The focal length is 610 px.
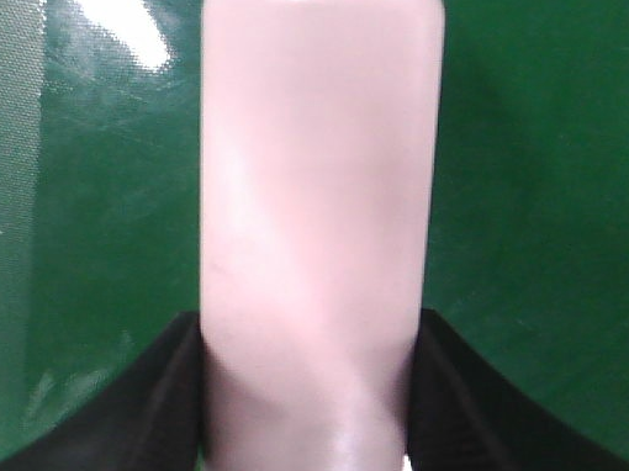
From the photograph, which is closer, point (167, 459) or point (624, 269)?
point (167, 459)

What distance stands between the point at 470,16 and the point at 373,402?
15.7 cm

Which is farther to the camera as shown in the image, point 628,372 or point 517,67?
point 628,372

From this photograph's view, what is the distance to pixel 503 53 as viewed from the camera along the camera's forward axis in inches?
8.09

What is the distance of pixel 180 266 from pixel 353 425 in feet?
0.515

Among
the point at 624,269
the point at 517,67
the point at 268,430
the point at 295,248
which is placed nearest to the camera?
the point at 268,430

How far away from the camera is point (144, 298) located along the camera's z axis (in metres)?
0.230

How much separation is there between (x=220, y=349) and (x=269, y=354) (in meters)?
0.013

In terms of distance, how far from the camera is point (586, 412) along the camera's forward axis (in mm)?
248

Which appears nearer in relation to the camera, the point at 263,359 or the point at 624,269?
the point at 263,359

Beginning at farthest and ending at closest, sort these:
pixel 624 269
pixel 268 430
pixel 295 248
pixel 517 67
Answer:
pixel 624 269 > pixel 517 67 > pixel 295 248 > pixel 268 430

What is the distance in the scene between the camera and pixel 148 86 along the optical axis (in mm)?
206

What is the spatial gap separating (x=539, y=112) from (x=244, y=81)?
14.7cm

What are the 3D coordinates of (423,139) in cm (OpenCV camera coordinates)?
(1.8, -1.6, 10.2)

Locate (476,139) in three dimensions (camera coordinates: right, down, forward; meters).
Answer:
(0.057, -0.033, 0.214)

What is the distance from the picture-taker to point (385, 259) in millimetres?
102

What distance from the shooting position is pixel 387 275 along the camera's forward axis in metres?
0.103

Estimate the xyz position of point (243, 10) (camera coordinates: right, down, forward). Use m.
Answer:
(-0.011, -0.035, 0.094)

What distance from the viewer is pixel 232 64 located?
97 millimetres

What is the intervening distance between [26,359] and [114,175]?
0.268 feet

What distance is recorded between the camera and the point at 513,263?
22.8cm

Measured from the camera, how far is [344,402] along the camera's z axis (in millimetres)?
85
